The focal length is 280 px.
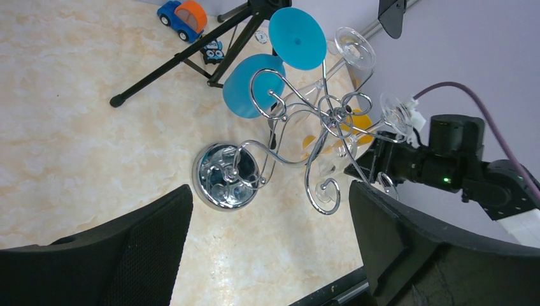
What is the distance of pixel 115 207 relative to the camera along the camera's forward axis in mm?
457

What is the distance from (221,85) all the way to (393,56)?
59.5 cm

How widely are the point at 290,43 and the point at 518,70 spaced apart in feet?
2.15

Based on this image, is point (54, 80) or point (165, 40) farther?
point (165, 40)

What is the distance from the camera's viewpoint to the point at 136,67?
1.795 feet

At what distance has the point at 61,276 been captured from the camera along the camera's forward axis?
2.18 inches

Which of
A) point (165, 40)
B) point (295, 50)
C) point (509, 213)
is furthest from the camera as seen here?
point (165, 40)

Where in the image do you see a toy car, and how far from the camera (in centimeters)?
(181, 16), 58.8 centimeters

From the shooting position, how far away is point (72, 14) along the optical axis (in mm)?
510

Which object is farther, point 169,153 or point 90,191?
point 169,153

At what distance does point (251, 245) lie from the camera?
1.871ft

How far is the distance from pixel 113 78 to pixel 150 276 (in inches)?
20.82

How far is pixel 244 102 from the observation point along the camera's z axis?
0.40 metres

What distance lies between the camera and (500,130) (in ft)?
2.24

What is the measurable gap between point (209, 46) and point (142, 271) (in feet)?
2.06

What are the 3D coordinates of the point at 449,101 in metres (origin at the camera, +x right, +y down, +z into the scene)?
(0.494, -0.145, 0.771)

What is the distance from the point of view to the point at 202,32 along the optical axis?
24.71 inches

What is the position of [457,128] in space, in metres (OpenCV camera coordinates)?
(0.258, -0.035, 0.385)
